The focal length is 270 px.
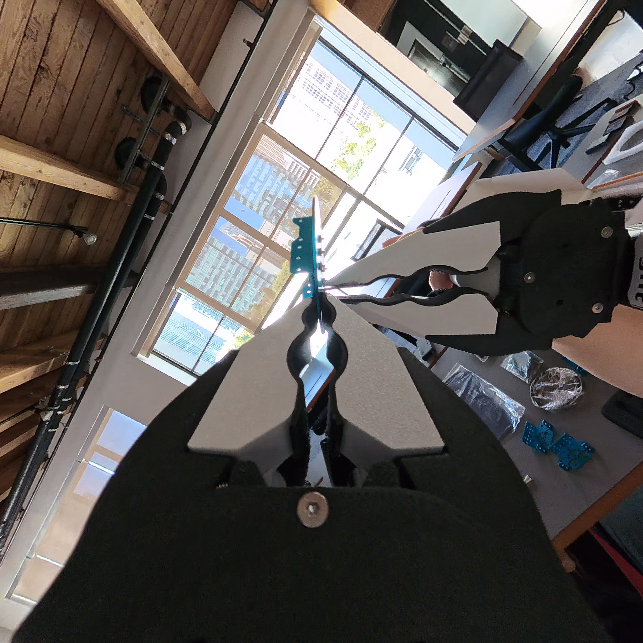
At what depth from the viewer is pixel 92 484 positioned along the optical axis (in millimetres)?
4611

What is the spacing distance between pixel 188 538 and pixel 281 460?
0.032m

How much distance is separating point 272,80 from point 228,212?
1596 millimetres

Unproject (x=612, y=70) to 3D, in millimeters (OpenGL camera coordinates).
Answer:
(2440, 2108, -2263)

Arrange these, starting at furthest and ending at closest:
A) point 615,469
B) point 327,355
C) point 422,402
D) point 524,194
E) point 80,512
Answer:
point 80,512, point 615,469, point 524,194, point 327,355, point 422,402

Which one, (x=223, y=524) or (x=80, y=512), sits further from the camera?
(x=80, y=512)

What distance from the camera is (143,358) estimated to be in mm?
4022

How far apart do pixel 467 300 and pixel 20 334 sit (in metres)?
4.266

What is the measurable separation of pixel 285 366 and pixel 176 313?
4543 mm

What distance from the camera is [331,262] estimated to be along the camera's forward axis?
12.987 feet

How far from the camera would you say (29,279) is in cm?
235.4

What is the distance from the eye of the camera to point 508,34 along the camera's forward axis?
2.818 meters

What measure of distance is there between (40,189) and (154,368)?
8.178 ft

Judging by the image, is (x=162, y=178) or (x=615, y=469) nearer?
(x=615, y=469)

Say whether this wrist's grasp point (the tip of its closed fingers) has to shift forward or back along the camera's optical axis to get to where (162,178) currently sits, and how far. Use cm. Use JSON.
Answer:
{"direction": "forward", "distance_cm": 262.7}

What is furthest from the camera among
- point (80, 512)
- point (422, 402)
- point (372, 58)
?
point (80, 512)

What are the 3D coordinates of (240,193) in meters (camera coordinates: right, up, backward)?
(-1.102, 1.757, -3.691)

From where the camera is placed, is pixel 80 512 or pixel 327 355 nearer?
pixel 327 355

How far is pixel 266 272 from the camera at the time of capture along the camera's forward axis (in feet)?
13.004

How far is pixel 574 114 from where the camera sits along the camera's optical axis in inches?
94.96

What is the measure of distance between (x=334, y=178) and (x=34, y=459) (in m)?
5.427

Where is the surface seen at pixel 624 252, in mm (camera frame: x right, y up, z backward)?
(160, 36, -142)

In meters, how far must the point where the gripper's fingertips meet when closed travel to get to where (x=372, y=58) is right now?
4.195

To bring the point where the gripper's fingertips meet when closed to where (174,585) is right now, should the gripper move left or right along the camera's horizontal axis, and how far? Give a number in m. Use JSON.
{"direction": "left", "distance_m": 0.022}

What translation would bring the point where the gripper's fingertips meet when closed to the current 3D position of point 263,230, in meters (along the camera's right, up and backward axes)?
(-0.818, 1.270, -3.671)

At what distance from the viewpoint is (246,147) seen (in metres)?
3.313

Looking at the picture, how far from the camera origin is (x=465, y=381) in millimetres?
795
